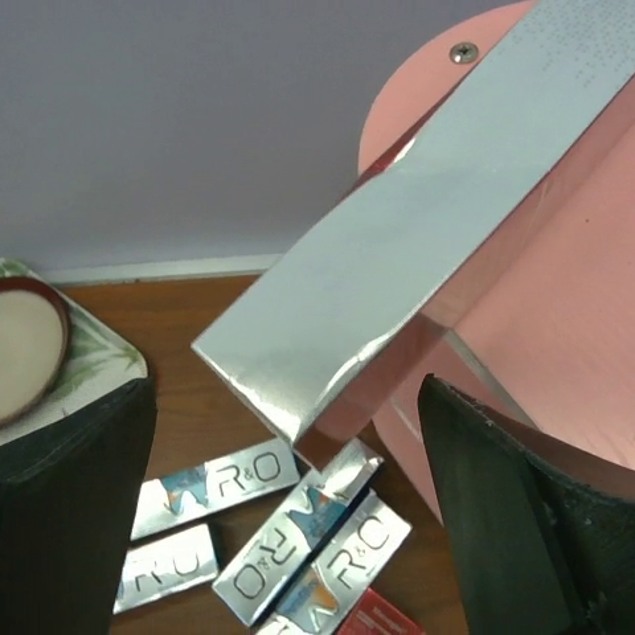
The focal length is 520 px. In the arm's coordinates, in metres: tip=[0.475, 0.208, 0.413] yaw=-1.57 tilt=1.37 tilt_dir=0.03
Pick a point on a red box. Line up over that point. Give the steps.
Red box: pixel (373, 615)
Spot straight below the gripper: (286, 388)
Offset right in the image ≈ 0.015 m
Offset up in the image ≈ -0.066 m
Image right, in the arm's axes = (cos(yaw), sin(yaw)) = (cos(-1.57), sin(-1.57)) = (0.001, -1.000)
Image up, in the arm's axes = (-sin(yaw), cos(yaw)) = (1.000, 0.001)
Move = offset right · image right + offset up · image up = 0.015 · (0.001, -1.000) + (-0.066) · (1.000, 0.001) = (-0.066, -0.015) m
New position = tip + move = (0.475, 0.208) + (-0.066, -0.015) = (0.409, 0.193) m
Length of the move = √((-0.066)² + (-0.015)²) = 0.068 m
Lined up already (within 0.02 m)? 0.068 ≥ 0.02, so no
